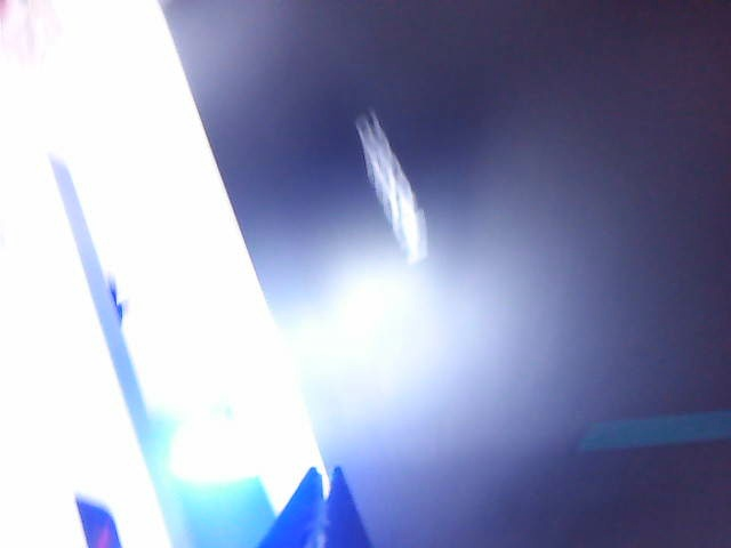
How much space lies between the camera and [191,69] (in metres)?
0.265

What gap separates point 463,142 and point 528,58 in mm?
39

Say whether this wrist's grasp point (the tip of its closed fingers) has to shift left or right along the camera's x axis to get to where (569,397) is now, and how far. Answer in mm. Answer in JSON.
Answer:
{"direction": "right", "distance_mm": 76}

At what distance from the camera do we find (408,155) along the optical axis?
0.213m

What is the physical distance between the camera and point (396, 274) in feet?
0.680

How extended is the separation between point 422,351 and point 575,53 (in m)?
0.125

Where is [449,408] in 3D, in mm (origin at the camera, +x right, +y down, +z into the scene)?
(28, 50, 192)

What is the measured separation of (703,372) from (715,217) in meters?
0.051

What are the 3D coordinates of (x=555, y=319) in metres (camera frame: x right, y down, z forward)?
(0.065, 0.016, 0.184)

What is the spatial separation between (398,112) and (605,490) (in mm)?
160

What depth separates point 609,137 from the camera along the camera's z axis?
186mm

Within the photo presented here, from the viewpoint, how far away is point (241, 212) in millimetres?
240

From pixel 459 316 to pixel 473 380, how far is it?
24 mm

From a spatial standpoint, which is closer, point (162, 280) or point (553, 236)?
point (553, 236)

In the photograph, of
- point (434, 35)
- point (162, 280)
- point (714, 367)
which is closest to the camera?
point (714, 367)

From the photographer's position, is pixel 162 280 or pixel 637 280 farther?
pixel 162 280

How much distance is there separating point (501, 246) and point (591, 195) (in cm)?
3.5

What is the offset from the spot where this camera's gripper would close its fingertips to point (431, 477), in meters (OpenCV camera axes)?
(0.030, 0.038, 0.094)

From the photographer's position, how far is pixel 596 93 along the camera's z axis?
189mm

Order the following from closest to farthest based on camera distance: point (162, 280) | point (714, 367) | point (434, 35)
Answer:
1. point (714, 367)
2. point (434, 35)
3. point (162, 280)

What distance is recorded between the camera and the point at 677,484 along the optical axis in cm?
16.4

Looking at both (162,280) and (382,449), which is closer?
(382,449)

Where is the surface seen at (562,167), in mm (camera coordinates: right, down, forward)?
(69, -38, 190)

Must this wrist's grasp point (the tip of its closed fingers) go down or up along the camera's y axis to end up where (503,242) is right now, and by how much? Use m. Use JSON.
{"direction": "up", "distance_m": 0.048}

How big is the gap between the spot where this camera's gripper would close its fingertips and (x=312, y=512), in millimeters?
13

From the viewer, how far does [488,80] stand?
8.08 inches

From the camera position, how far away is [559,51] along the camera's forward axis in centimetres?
19.6
